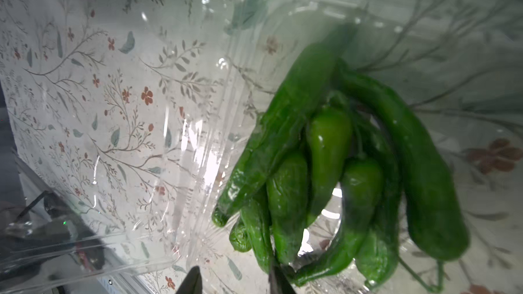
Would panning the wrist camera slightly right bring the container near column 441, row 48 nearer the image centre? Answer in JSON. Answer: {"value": "yes"}
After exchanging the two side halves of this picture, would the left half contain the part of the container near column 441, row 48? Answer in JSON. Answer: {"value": "yes"}
